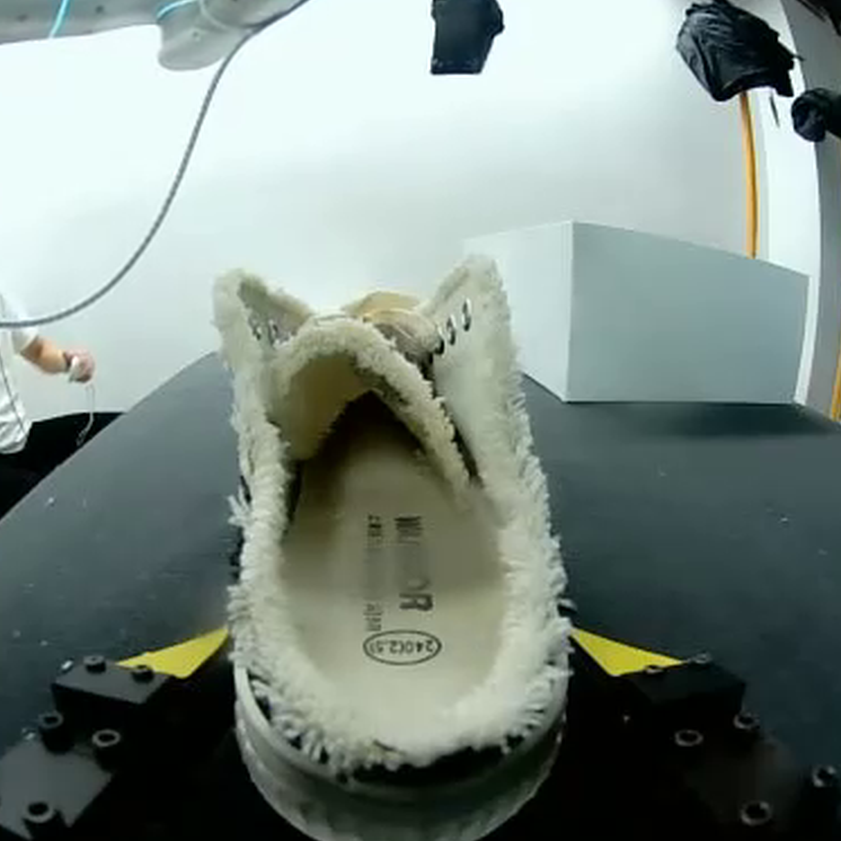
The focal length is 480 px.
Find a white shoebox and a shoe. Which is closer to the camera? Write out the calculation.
White shoebox: at (627, 316), depth ≈ 32.7 cm
Shoe: at (402, 634), depth ≈ 10.4 cm
Comparison: 10.4 < 32.7
Answer: shoe
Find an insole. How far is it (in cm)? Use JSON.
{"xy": [391, 578], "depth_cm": 12.2}
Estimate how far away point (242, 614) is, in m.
0.08
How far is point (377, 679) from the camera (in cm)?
8.9
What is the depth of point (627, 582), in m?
0.15
